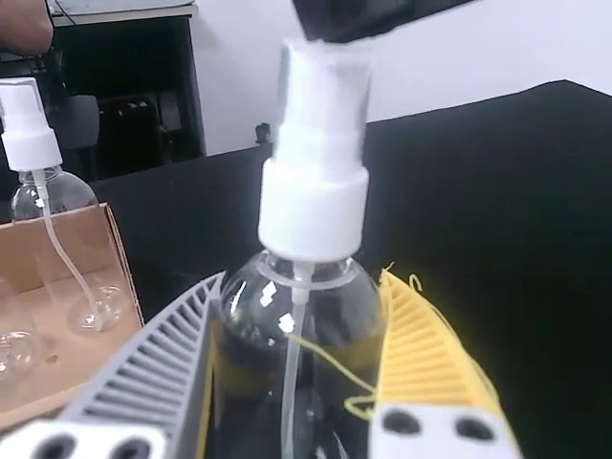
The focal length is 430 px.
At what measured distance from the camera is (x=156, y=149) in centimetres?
146.4

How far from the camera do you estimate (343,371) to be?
3.96 inches

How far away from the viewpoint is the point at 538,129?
2.023 ft

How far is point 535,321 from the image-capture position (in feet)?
0.98

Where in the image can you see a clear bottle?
(297, 320)

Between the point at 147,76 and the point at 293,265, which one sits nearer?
the point at 293,265

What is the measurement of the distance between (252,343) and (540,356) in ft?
0.80

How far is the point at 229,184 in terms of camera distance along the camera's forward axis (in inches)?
19.41

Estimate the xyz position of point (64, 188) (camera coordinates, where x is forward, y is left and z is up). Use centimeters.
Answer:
(24.0, 12.6, 1.9)

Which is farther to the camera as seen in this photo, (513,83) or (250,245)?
(513,83)

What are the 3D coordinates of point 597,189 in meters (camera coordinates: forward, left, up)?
(0.461, -0.320, 0.035)

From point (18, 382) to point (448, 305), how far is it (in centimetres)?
28.2

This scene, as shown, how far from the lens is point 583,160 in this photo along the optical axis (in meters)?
0.53

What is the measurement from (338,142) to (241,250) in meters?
0.29

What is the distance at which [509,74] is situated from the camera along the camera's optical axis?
0.80 m

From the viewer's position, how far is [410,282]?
0.33 m

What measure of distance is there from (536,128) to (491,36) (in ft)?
0.89

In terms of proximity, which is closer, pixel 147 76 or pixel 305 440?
pixel 305 440
